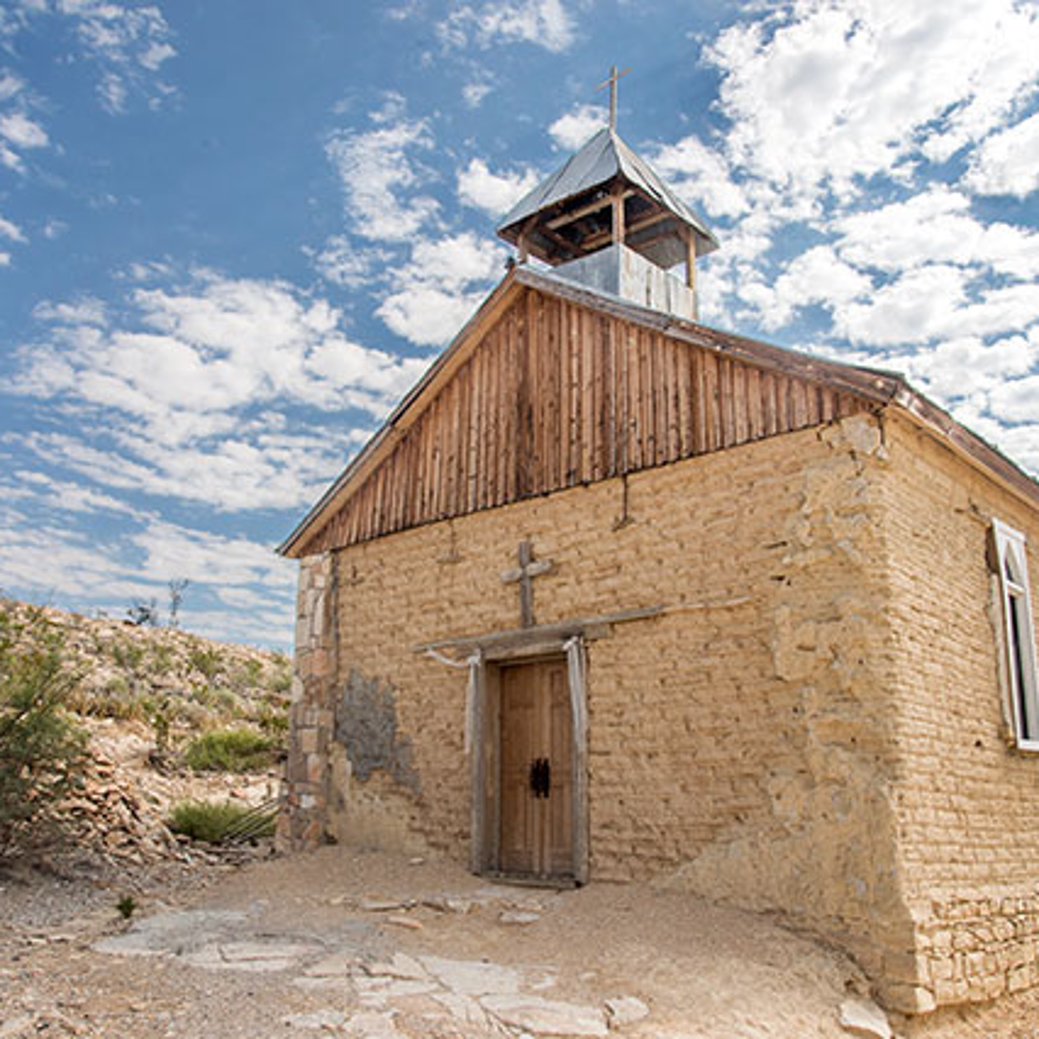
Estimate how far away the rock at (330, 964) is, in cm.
648.0
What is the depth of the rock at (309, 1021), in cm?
537.1
